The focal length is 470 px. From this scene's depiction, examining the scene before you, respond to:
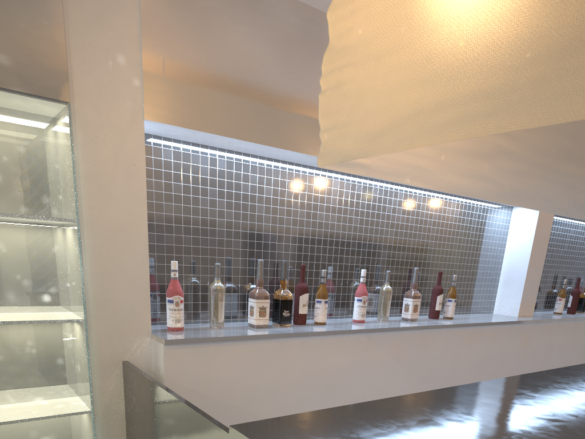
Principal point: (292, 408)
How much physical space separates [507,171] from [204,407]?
86cm

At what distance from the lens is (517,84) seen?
43 cm

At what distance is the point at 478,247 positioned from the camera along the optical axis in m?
2.04

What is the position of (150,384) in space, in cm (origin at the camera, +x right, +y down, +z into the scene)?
(-31, -5, 102)

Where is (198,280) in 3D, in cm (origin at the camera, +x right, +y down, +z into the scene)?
(-27, -37, 135)

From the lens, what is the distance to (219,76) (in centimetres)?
110

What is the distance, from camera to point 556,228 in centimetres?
236

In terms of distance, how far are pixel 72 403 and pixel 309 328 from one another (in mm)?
695

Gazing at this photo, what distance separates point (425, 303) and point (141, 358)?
1.24 metres

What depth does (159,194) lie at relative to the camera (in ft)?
4.01

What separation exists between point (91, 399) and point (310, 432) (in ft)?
2.17

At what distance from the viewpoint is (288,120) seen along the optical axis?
1.23 metres

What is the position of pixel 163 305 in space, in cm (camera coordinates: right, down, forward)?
(-36, -29, 131)

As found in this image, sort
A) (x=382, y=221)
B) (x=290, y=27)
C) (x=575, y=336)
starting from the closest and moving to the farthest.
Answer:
(x=290, y=27)
(x=382, y=221)
(x=575, y=336)

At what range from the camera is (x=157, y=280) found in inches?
50.5

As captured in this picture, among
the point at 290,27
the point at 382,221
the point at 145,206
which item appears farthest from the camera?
the point at 382,221

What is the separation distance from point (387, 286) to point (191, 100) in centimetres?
86

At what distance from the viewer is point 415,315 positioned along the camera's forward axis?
1.75 metres

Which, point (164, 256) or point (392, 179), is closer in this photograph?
point (392, 179)

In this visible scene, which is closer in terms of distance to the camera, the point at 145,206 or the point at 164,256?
the point at 145,206

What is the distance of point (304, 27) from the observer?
1.19m

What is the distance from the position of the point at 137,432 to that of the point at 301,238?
0.82 metres

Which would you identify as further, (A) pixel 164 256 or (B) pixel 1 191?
(A) pixel 164 256
